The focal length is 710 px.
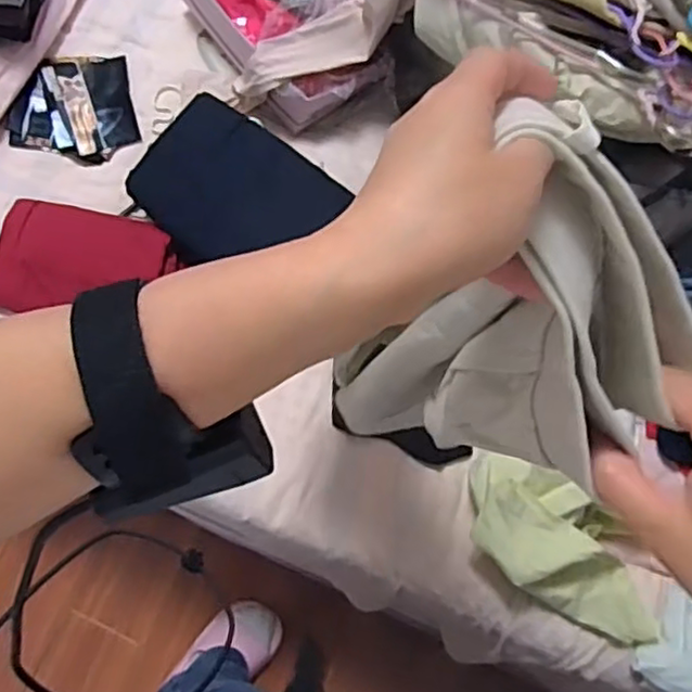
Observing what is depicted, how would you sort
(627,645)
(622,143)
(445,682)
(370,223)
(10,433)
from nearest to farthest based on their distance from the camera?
1. (10,433)
2. (370,223)
3. (622,143)
4. (627,645)
5. (445,682)

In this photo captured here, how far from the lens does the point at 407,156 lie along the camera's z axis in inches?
9.57

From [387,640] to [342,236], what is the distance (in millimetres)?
1203

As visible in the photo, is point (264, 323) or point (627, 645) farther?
point (627, 645)

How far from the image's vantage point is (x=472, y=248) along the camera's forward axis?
23.0 cm

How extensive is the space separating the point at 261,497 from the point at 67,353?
0.712 metres

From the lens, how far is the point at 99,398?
0.214 meters

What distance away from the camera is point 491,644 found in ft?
3.007

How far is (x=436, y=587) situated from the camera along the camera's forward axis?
0.892m

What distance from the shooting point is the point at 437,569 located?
893 mm

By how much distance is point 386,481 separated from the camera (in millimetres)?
895

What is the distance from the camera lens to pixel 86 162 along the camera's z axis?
3.278 feet

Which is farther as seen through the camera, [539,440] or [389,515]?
[389,515]

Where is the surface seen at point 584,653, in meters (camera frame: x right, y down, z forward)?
(0.271, 0.356, 0.891)

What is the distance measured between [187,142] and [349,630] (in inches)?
35.24

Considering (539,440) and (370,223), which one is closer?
(370,223)

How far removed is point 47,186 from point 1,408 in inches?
35.44

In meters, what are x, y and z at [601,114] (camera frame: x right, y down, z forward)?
(0.262, -0.243, 0.756)

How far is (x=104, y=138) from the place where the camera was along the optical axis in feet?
3.296

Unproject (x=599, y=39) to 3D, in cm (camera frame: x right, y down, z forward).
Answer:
(27.0, -33.3, 77.9)

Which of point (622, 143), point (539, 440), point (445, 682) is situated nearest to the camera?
point (539, 440)

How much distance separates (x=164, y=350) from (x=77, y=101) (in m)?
0.947

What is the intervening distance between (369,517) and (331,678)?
0.538 metres
